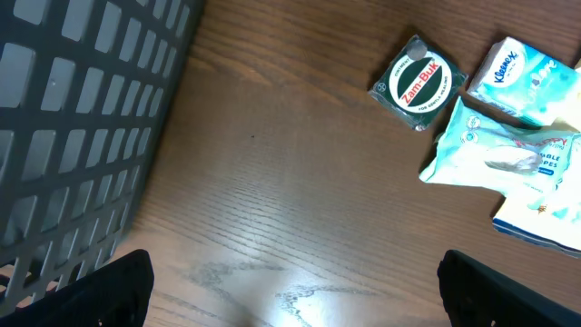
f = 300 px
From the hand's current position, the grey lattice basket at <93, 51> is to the left.
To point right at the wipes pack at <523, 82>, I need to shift 20.3 cm right and 2.4 cm up.
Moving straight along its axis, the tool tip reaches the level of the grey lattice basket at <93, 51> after 9.4 cm.
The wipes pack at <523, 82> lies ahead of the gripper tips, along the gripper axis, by 19.2 cm.
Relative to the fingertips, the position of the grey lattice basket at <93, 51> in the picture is higher.
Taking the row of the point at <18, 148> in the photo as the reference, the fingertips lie below it.
